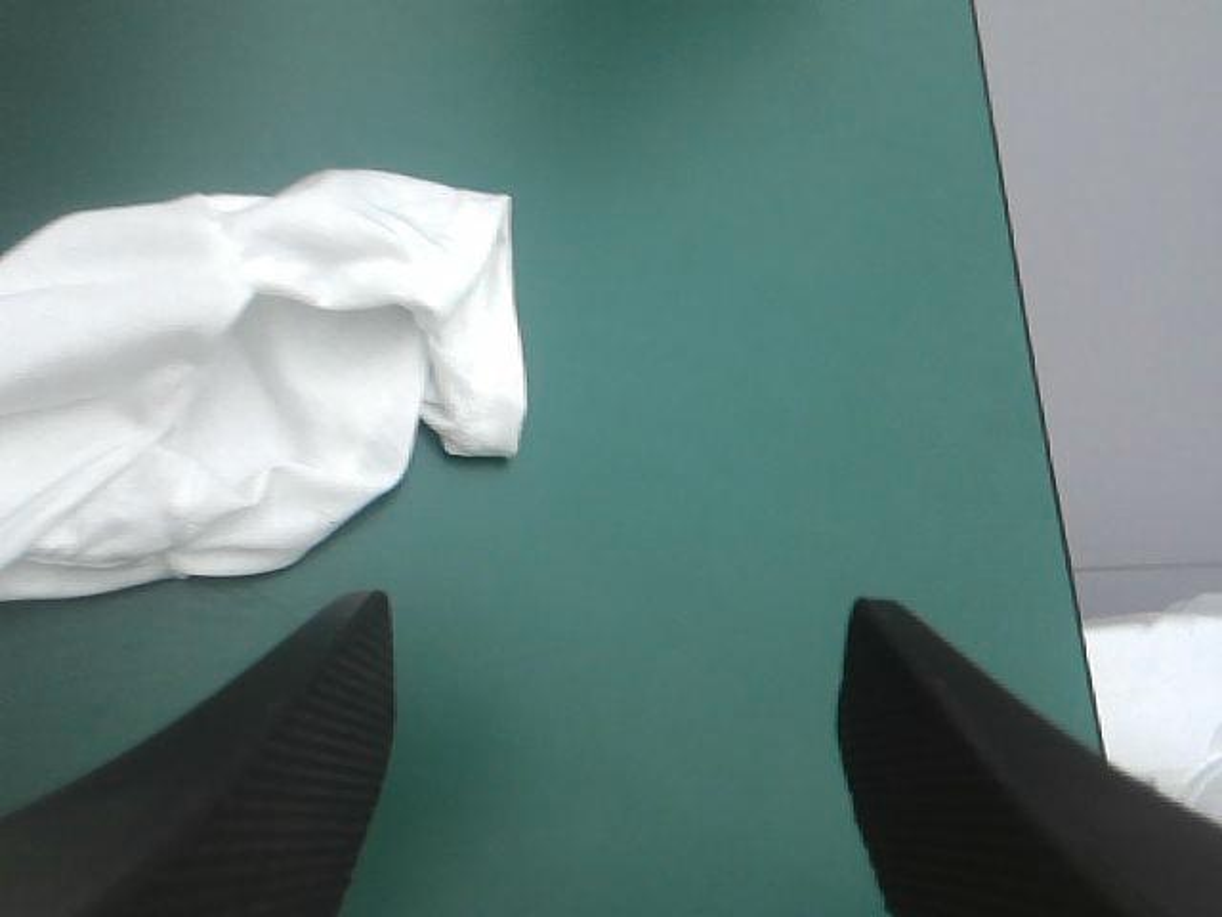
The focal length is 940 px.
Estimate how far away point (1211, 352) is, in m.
1.03
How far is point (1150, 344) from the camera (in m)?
1.02
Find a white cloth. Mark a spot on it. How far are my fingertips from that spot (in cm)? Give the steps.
Where the fingertips would meet: pixel (620, 662), depth ≈ 12.2 cm
White cloth: pixel (226, 362), depth ≈ 30.9 cm
Ahead = object depth − fingertip depth = 30.9 − 12.2 = 18.7 cm
Right of the fingertips ≈ -12.6 cm
Down from the fingertips ≈ -4.9 cm
Total distance = √(ahead² + right² + down²) = √(18.7² + (-12.6)² + (-4.9)²) = 23.1 cm
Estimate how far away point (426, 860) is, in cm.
29.7
